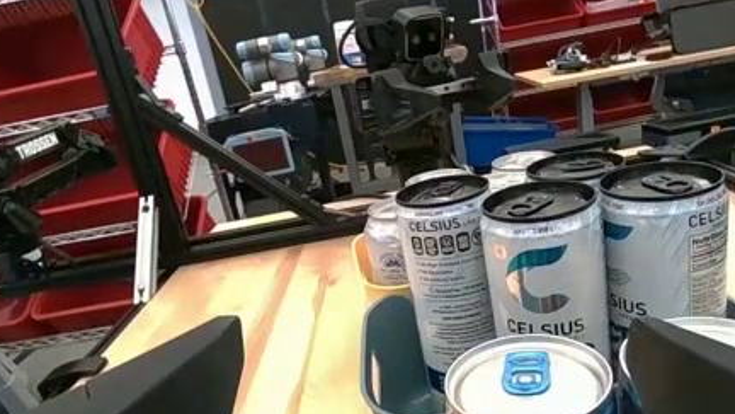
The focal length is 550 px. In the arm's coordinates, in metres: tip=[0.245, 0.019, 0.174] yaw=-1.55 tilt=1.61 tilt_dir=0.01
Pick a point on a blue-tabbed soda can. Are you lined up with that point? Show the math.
Blue-tabbed soda can: at (528, 387)
Where the gripper would land if it went straight down: below the image
Error right in the image: about 0.024 m
Error up in the image: about 0.053 m
Image right, in the arm's axes = (cos(yaw), sin(yaw)) = (cos(-1.55), sin(-1.55)) = (0.021, -1.000)
Image up, in the arm's axes = (-sin(yaw), cos(yaw)) = (1.000, 0.021)
Move = error right * image right + error up * image up = 0.024 * (0.021, -1.000) + 0.053 * (1.000, 0.021) = (0.054, -0.023) m
Target = tip + move = (0.245, 0.019) + (0.054, -0.023) = (0.299, -0.004) m
Distance to move = sqrt(0.054^2 + (-0.023)^2) = 0.059 m
Lined up (within 0.02 m)? 0.059 >= 0.02, so no
